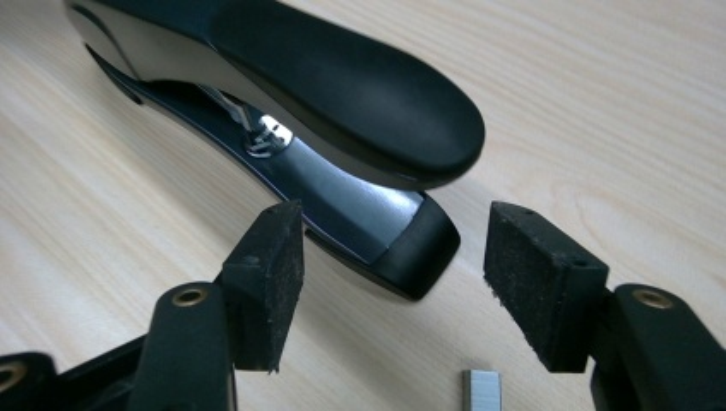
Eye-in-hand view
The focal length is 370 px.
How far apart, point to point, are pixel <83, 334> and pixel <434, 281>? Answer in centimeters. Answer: 15.9 centimeters
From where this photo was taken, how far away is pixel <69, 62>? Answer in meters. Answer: 0.232 meters
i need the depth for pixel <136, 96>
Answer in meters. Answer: 0.215 meters
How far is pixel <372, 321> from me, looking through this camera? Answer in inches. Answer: 6.6 inches
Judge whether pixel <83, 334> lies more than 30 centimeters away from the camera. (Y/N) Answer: N
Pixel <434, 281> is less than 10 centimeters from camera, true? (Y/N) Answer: N
